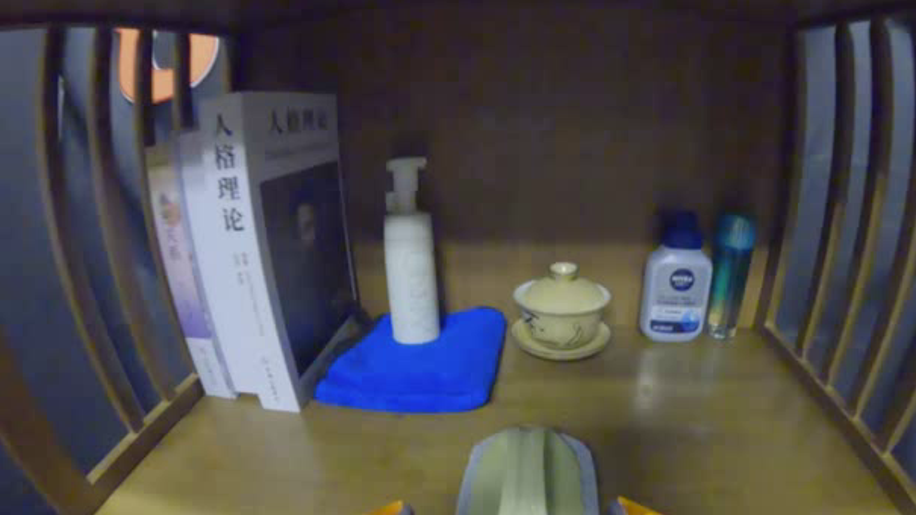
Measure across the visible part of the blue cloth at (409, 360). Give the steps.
Real size ≈ 13.5 cm
Opposite edges: (335, 360), (498, 360)
Apparent size = 498 − 335 = 163 px
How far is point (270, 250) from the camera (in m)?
0.305
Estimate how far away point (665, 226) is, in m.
0.443
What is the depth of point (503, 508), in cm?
20.5
